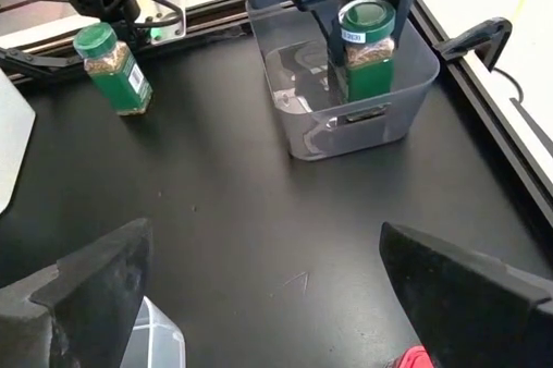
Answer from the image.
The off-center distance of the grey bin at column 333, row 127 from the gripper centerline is seven centimetres right.
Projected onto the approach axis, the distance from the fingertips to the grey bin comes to twenty-one centimetres.
